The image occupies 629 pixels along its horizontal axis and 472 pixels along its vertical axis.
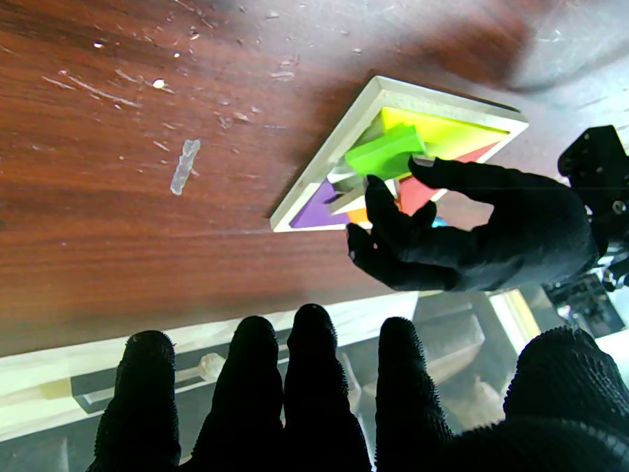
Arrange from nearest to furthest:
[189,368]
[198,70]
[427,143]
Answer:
[198,70]
[427,143]
[189,368]

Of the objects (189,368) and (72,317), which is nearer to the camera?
(72,317)

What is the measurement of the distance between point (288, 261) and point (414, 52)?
281mm

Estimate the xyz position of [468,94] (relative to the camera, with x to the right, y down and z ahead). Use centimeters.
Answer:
(10.6, -9.7, 25.7)

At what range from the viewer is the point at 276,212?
324 millimetres

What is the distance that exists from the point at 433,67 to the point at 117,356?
508 millimetres

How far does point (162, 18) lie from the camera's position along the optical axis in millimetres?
153

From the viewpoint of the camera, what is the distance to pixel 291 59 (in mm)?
190

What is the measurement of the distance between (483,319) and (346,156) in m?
0.872

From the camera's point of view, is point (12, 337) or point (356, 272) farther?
point (356, 272)

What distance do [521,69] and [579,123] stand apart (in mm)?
144

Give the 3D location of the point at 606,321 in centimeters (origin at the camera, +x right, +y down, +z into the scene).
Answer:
(136.3, 40.1, 172.7)

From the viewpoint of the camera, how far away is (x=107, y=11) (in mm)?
144

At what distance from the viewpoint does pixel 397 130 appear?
0.252m

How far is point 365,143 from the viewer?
262 millimetres

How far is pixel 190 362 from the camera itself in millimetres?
552

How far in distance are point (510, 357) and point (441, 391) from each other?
287 mm

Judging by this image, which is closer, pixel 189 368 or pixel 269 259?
pixel 269 259

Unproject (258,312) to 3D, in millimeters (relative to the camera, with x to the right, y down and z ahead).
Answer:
(-89, 123, 606)

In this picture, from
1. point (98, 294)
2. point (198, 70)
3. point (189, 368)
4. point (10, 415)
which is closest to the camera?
point (198, 70)

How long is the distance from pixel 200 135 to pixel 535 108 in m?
0.260

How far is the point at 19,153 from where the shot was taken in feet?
0.629

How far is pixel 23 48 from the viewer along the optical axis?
0.147m
